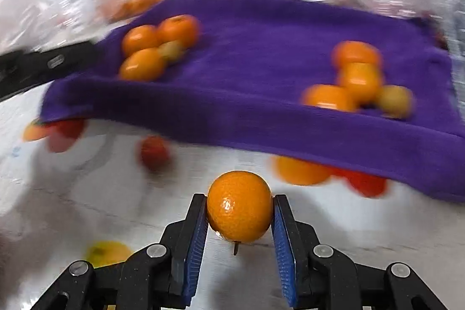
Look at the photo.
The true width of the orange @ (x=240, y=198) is 3 cm.
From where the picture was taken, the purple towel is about 23 cm away.
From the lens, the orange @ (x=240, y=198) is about 10 cm away.
